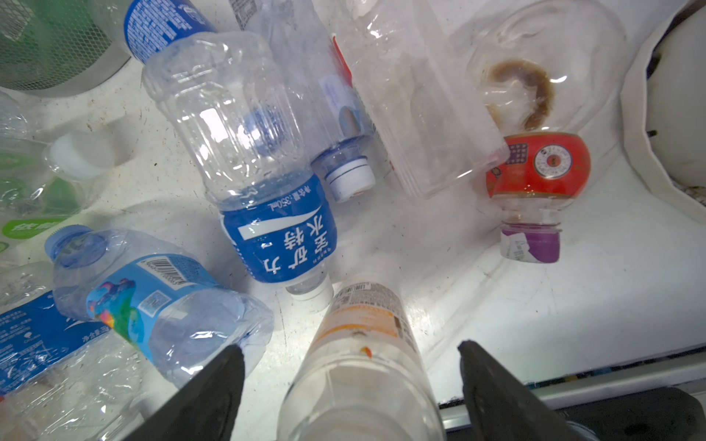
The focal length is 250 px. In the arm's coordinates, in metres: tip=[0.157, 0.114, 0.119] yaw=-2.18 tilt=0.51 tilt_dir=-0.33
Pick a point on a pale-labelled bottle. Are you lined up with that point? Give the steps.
Pale-labelled bottle: pixel (359, 317)
Where the gripper would land: (346, 354)
Offset right in the picture ~ 0.002 m
Offset up in the picture ~ 0.005 m
Picture right, in the arm's axes = (cos(yaw), sin(yaw)) = (cos(-2.18), sin(-2.18)) = (-0.572, -0.820)
Picture up, in the arm's axes = (-sin(yaw), cos(yaw)) = (0.820, -0.572)
Move = offset right * picture right + offset up * picture up = 0.002 * (-0.572, -0.820) + 0.005 * (0.820, -0.572) = (0.003, -0.004) m
New position = tip + move = (0.157, 0.114) + (0.003, -0.004) = (0.160, 0.110) m
Length of the move = sqrt(0.003**2 + (-0.004)**2) = 0.005 m
Lined up (within 0.02 m)? 0.005 < 0.02, so yes
